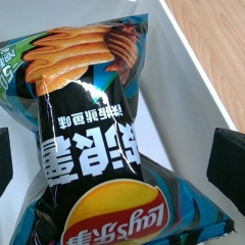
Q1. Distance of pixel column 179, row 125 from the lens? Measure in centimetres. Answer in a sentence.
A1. The camera's distance to pixel column 179, row 125 comes out to 21.7 cm.

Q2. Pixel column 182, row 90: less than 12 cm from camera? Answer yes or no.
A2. no

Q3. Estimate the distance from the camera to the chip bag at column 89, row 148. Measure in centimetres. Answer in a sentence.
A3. The chip bag at column 89, row 148 lies at roughly 10.8 cm from the camera.

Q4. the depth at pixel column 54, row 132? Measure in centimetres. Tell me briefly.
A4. Pixel column 54, row 132 sits 10.7 cm from the camera.

